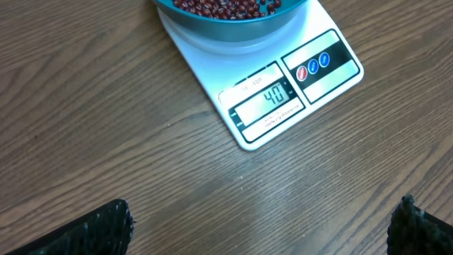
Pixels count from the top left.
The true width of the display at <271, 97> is 1.9 centimetres.
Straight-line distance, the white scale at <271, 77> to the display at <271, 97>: 2.0 centimetres.
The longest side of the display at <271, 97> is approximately 5.1 centimetres.
